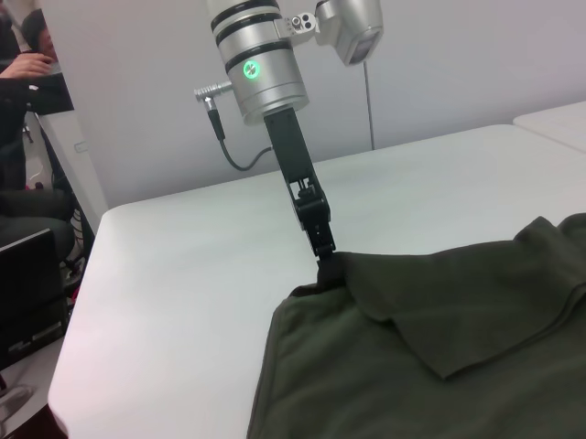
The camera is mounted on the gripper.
How much distance separates the camera from the surface at 363,289? Reply in plain English.
Close to 44.9 centimeters.
Looking at this photo, what's the depth of the surface at 101,247? Reply in plain English.
That's 63.7 centimeters.
Can you tell how far the dark chair at 27,275 is from the camera? Reply in plain English.
That's 77.9 centimeters.
For this image, determine the depth of the surface at 569,320. Reply in plain English.
Around 38.9 centimeters.
